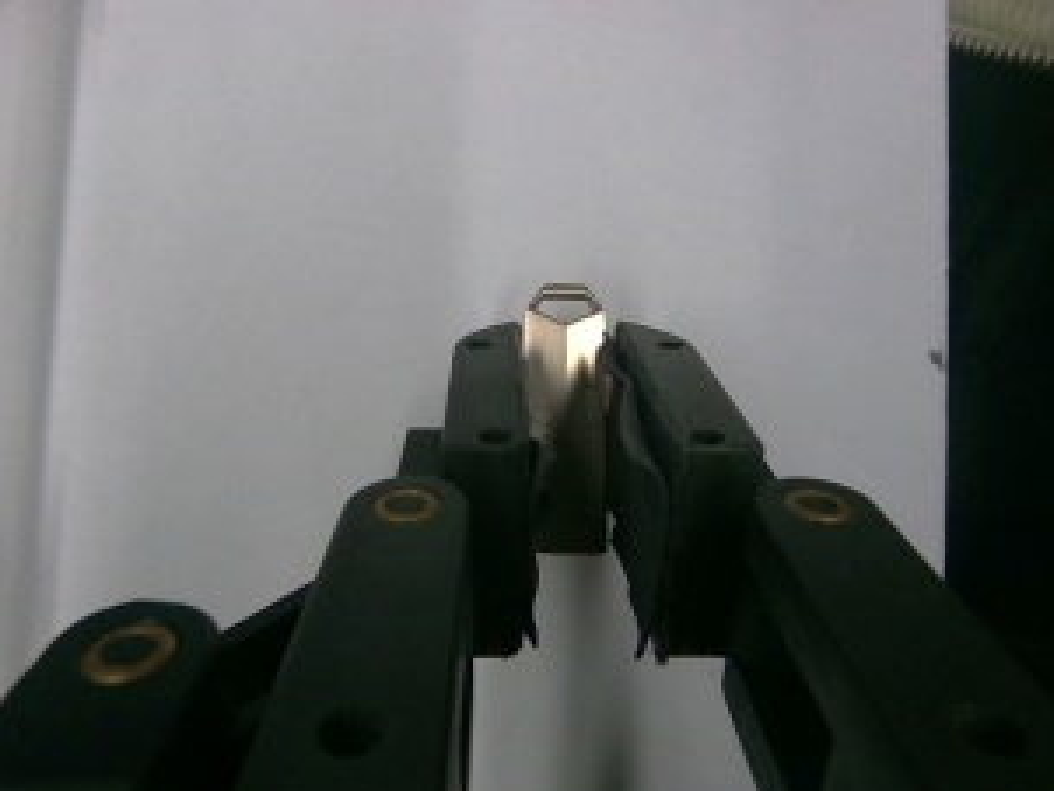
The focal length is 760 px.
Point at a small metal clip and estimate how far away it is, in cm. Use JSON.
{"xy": [562, 337], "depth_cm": 9.8}
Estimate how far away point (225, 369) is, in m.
0.12
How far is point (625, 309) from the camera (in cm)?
12.3
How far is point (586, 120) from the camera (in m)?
0.12
